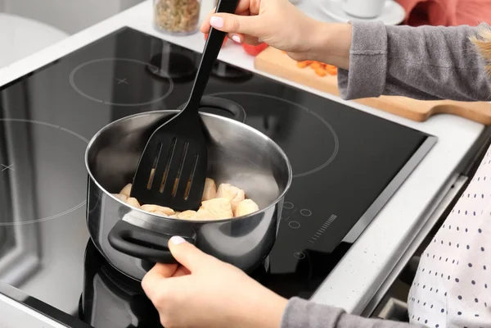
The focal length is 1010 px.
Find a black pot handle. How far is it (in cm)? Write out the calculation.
Location: (141, 243)
Edge pixels: (109, 232), (193, 243)
Size in the image = √((193 - 109)² + (243 - 232)²) = 85 px
Physical size ≈ 7.7 cm
Depth = focal length · physical size / size in the image = 1010 · 7.7 / 85 = 91.5 cm
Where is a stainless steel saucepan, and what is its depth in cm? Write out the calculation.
Location: (155, 231)
Edge pixels: (87, 203), (290, 184)
Size in the image = √((290 - 87)² + (203 - 184)²) = 204 px
Physical size ≈ 19.7 cm
Depth = focal length · physical size / size in the image = 1010 · 19.7 / 204 = 97.5 cm
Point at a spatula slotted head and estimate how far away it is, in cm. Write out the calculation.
Location: (173, 166)
Edge pixels: (160, 205), (191, 115)
Size in the image = √((191 - 160)² + (205 - 115)²) = 95 px
Physical size ≈ 9.9 cm
Depth = focal length · physical size / size in the image = 1010 · 9.9 / 95 = 105.3 cm
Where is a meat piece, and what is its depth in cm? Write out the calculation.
Location: (218, 207)
Edge pixels: (201, 202), (232, 212)
Size in the image = √((232 - 201)² + (212 - 202)²) = 33 px
Physical size ≈ 3.3 cm
Depth = focal length · physical size / size in the image = 1010 · 3.3 / 33 = 101.0 cm
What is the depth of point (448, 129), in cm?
131.9
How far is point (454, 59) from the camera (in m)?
1.199
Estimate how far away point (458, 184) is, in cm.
124.4
